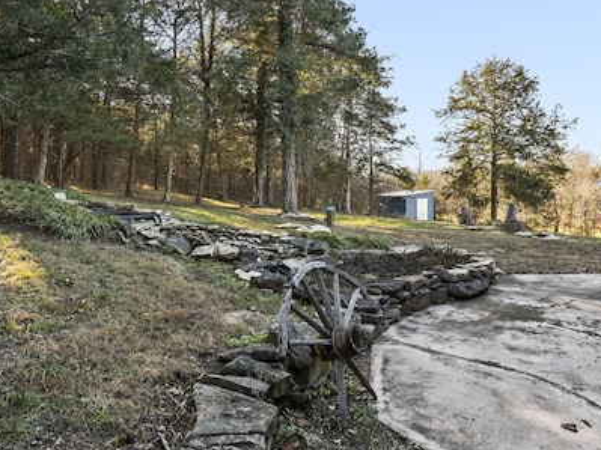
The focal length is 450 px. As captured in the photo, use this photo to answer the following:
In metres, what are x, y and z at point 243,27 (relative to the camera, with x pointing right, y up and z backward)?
(-1.82, 6.26, -13.97)

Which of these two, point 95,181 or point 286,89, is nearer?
point 286,89

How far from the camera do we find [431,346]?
14.0 ft

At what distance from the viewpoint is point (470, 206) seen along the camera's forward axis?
928 inches

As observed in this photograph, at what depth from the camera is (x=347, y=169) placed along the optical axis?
22.6 m

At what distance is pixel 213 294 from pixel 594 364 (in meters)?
3.45

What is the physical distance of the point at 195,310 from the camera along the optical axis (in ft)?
13.6

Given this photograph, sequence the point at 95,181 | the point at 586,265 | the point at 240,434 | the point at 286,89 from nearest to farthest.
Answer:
1. the point at 240,434
2. the point at 586,265
3. the point at 286,89
4. the point at 95,181

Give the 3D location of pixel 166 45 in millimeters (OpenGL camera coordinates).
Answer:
(-4335, 5798, -14174)

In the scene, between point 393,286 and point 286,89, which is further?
point 286,89

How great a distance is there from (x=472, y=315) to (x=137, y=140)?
39.0ft

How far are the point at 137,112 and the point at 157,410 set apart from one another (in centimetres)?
1406

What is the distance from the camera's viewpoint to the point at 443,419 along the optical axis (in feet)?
9.43

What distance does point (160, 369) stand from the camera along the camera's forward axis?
113 inches

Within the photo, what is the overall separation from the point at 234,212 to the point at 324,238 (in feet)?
17.9

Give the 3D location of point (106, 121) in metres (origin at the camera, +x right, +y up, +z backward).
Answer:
(-5.72, 3.07, -12.98)

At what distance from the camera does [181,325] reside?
3.76 metres

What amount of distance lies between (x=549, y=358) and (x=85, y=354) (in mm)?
3565

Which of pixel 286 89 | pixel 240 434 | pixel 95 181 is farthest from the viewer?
pixel 95 181

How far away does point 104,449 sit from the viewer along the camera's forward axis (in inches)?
82.5

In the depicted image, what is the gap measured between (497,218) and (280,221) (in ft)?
50.5

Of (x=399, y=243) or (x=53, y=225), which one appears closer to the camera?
(x=53, y=225)

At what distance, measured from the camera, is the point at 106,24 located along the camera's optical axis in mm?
5276
